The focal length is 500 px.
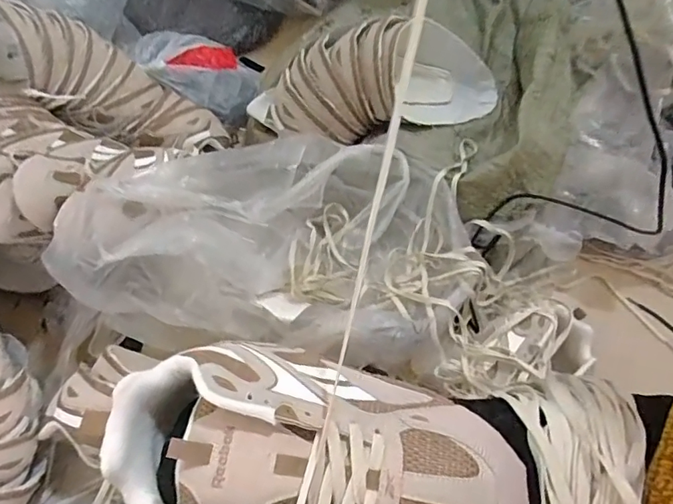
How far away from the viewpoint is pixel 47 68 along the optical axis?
0.742 m

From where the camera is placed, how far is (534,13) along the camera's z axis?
2.834 ft

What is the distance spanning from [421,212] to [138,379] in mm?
533

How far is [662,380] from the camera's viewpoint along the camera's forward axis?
750 millimetres

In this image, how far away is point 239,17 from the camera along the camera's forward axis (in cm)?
102.8

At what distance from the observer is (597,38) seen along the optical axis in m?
0.872

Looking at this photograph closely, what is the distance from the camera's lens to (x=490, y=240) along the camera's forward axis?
2.504 ft

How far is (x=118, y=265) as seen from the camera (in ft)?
1.930

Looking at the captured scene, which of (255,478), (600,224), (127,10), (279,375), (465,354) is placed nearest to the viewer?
(255,478)

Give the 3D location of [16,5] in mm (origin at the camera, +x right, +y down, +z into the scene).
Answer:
(-457, -352, 721)

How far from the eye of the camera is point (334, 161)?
74.0 cm

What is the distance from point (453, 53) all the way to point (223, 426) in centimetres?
75.9

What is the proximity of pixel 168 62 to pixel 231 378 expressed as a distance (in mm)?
780

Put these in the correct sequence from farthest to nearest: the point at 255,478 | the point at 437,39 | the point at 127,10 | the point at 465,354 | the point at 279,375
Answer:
the point at 127,10
the point at 437,39
the point at 465,354
the point at 279,375
the point at 255,478

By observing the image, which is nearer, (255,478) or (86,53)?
(255,478)

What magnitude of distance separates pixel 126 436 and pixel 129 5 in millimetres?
970

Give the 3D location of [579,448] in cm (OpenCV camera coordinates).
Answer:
(15.8, 12.8, 32.8)

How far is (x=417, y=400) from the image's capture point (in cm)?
34.7

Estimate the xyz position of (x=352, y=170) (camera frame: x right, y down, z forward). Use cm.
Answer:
(2.4, -12.4, 77.2)

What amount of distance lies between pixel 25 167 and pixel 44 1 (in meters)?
0.554

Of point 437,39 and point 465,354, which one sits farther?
point 437,39

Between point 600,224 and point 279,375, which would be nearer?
point 279,375

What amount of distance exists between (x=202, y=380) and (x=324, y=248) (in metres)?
0.478
